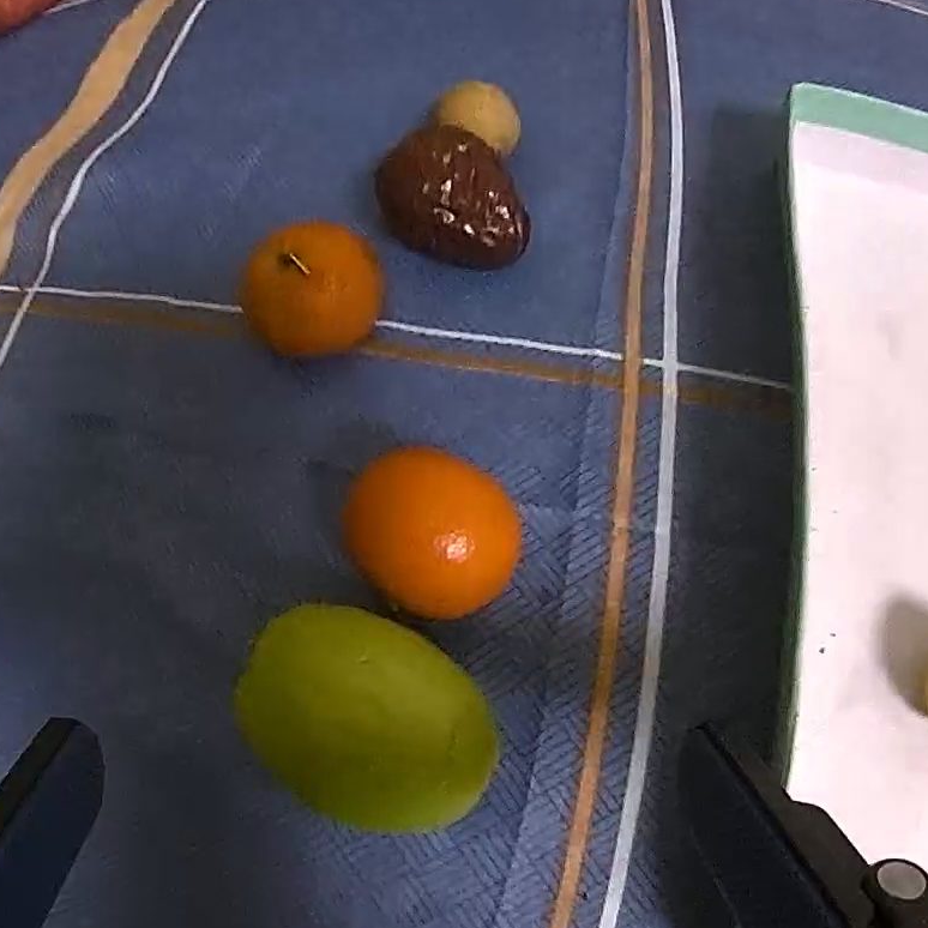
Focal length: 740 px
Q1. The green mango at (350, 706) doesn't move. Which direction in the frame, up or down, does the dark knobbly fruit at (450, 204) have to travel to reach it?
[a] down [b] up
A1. a

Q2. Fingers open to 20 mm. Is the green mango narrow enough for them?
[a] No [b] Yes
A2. a

